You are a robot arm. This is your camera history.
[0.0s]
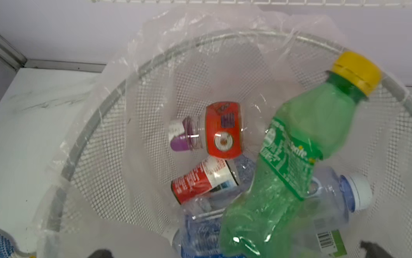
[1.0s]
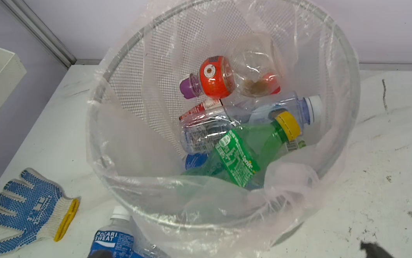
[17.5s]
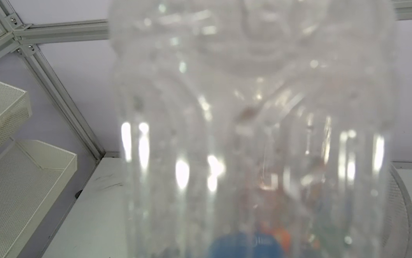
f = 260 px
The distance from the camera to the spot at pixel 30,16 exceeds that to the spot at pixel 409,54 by 6.8 inches.
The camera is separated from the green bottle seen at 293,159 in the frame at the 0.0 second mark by 7.0 inches.
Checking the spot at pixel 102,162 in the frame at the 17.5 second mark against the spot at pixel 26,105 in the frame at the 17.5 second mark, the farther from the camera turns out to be the spot at pixel 102,162 in the frame at the 17.5 second mark.
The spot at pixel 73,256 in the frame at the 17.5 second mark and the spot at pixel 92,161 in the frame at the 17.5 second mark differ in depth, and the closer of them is the spot at pixel 73,256 in the frame at the 17.5 second mark.
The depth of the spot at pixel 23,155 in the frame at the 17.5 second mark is 26.3 inches.
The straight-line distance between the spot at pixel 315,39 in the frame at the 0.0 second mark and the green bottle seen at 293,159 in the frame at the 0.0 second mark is 3.7 inches.
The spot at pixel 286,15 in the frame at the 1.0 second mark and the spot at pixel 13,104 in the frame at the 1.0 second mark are 28.6 inches apart.
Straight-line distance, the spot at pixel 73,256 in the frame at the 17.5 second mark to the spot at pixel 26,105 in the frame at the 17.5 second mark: 14.0 inches.
